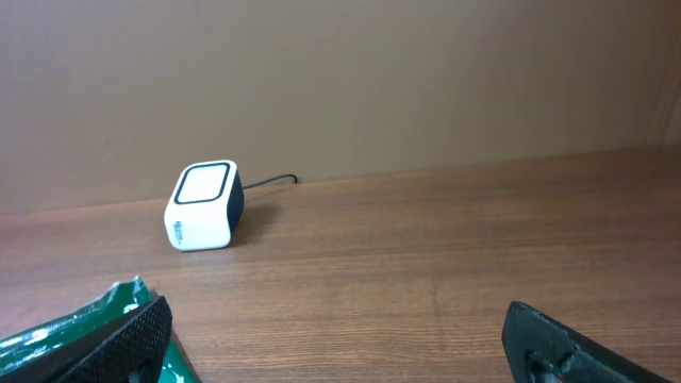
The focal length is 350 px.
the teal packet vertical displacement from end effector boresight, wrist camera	down 20 centimeters
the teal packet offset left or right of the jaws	left 30 centimeters
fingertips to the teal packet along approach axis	17 centimeters
